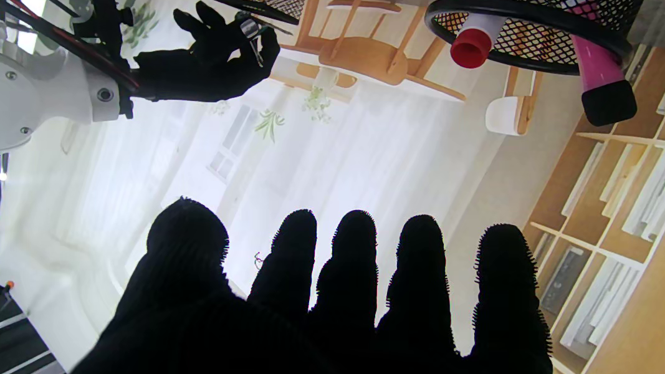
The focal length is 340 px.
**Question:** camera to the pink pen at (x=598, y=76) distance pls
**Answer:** I'd say 13.5cm.

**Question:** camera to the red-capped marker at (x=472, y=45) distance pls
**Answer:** I'd say 12.8cm.

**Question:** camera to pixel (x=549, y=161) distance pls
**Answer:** I'd say 37.8cm.

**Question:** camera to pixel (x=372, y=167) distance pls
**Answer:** I'd say 48.8cm.

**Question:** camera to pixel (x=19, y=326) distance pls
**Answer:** I'd say 220.1cm.

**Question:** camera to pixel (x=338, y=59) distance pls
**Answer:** I'd say 55.0cm.

